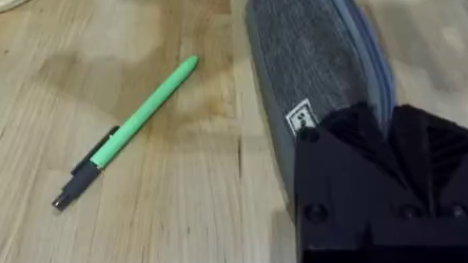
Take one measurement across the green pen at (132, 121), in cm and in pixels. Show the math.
Real size ~ 14.4 cm
Edge pixels: (54, 206), (194, 56)
Apparent size = sqrt((194 - 54)**2 + (206 - 56)**2) = 205 px
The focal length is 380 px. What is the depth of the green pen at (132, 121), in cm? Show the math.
Distance from the camera = focal length * real size / apparent size = 380 * 14.4 / 205 = 26.7 cm
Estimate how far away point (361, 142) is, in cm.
13.6
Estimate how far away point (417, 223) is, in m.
0.09
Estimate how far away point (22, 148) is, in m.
0.27
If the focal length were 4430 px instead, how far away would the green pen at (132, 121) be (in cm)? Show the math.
Distance from the camera = focal length * real size / apparent size = 4430 * 14.4 / 205 = 311.2 cm
